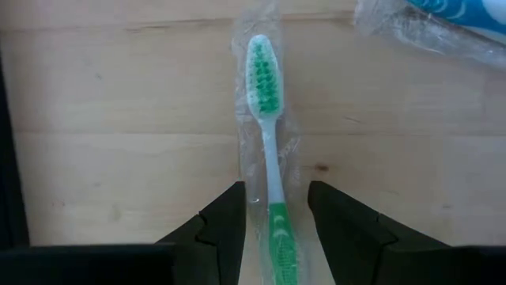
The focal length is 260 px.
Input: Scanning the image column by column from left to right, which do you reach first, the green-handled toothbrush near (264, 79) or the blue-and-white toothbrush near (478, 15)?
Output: the green-handled toothbrush
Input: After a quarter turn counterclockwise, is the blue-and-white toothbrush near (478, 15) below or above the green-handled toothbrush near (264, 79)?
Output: above
